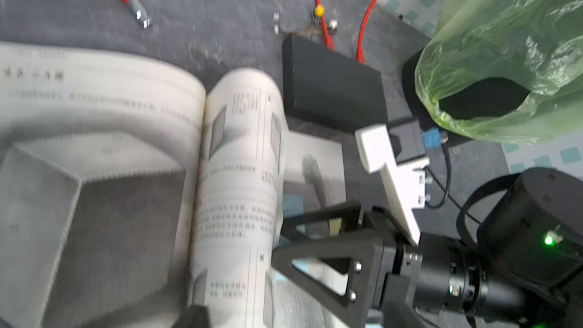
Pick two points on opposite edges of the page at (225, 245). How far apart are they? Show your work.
Physical size ≈ 5.4 cm
Endpoints: (192, 244), (272, 247)
Size in pixels = √((272 - 192)² + (247 - 244)²) = 80 px
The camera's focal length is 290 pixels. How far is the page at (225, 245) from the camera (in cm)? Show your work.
Depth = focal length × physical size / size in pixels = 290 × 5.4 / 80 = 19.6 cm
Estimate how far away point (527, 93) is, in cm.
36.4
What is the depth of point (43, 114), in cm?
21.7
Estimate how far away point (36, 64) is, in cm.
22.6
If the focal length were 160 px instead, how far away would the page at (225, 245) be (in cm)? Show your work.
Depth = focal length × physical size / size in pixels = 160 × 5.4 / 80 = 10.8 cm
